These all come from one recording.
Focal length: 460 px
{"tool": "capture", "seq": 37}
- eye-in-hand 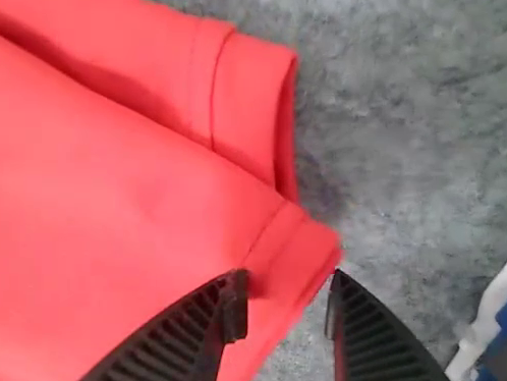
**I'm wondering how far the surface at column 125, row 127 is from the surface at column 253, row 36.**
That's roughly 4.8 cm.

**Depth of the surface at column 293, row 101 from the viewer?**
Estimated at 14.7 cm.

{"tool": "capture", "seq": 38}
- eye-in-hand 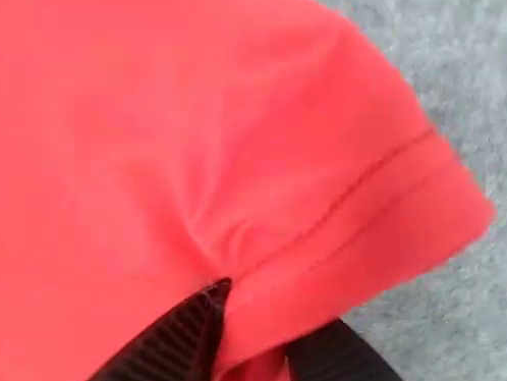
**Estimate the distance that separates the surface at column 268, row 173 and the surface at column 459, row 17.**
Best guess: 8.2 cm.

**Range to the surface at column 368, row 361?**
Estimated at 9.4 cm.

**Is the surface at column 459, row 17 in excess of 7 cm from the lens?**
yep

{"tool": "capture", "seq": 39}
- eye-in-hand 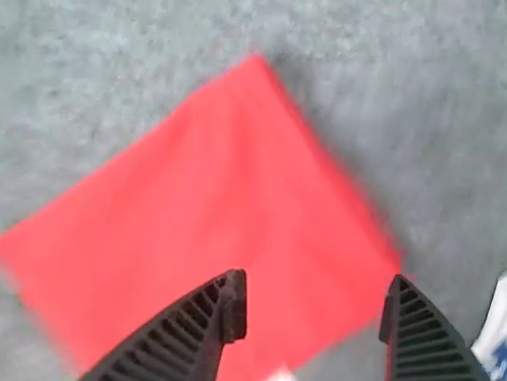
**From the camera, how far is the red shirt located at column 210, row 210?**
Roughly 25.3 cm.

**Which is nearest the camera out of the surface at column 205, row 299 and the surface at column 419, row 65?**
It looks like the surface at column 205, row 299 is nearer.

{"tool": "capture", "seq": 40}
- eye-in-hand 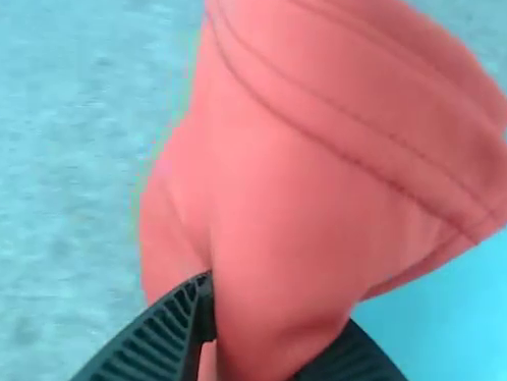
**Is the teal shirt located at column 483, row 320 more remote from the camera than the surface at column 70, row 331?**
nope

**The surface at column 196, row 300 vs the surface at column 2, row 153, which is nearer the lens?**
Pretty sure it's the surface at column 196, row 300.

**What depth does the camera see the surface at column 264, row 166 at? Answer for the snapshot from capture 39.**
Its depth is about 25.3 cm.

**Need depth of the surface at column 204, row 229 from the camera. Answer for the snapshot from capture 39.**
The surface at column 204, row 229 sits about 25.3 cm away.

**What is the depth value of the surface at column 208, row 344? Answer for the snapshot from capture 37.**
Estimated at 10.5 cm.

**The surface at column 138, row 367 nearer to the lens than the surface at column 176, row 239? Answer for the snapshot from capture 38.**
yep

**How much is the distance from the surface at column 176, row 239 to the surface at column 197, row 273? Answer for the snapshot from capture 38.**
About 1.2 cm apart.

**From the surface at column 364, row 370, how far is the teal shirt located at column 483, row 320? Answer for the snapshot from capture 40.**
Straight line: 17.2 cm.

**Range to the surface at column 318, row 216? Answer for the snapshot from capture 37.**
15.8 cm from the camera.

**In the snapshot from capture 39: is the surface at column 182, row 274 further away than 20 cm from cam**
yep

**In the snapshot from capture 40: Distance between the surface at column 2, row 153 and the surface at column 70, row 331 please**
About 14.2 cm, straight-line.

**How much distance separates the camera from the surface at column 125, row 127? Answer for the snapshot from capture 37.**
It's 13.2 cm away.

